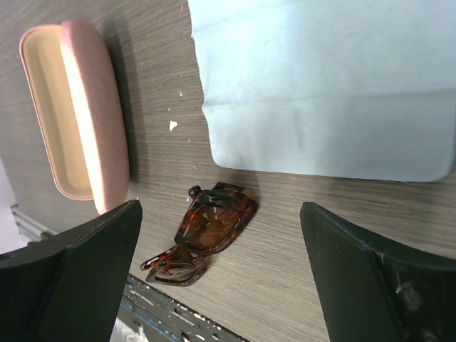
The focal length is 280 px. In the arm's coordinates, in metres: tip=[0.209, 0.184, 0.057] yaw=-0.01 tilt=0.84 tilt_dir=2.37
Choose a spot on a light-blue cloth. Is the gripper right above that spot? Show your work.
Light-blue cloth: at (322, 87)
Going straight down, the gripper lands at: (264, 184)
Gap right in the picture ≈ 0.032 m
Gap up in the picture ≈ 0.061 m
Picture right, in the arm's axes = (cos(yaw), sin(yaw)) = (cos(-0.01), sin(-0.01)) = (1.000, -0.010)
Picture up, in the arm's axes = (-sin(yaw), cos(yaw)) = (0.010, 1.000)
Move = gap right · picture right + gap up · picture up = 0.032 · (1.000, -0.010) + 0.061 · (0.010, 1.000) = (0.033, 0.061) m
Goal = tip + move = (0.209, 0.184) + (0.033, 0.061) = (0.242, 0.245) m
Distance to move = √(0.033² + 0.061²) = 0.069 m
Lined up (within 0.02 m)? 0.069 ≥ 0.02, so no
